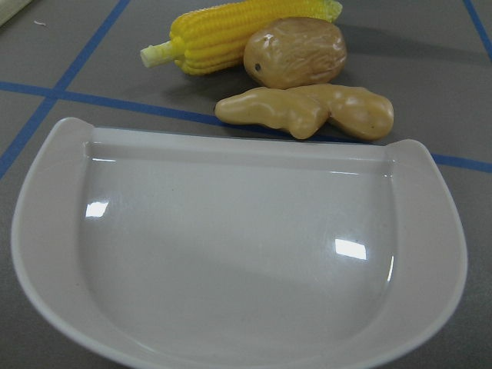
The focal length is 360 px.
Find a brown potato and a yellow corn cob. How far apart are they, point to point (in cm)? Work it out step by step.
Brown potato: pixel (296, 51), depth ≈ 27.0 cm
Yellow corn cob: pixel (209, 38), depth ≈ 28.1 cm
Gap across the image ≈ 6.8 cm
Depth gap = 28.1 − 27.0 = 1.1 cm
Straight-line distance = √(gap across the image² + depth gap²) = √(6.8² + 1.1²) = 6.9 cm
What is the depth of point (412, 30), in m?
0.388
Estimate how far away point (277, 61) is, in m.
0.269
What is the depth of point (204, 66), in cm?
29.2
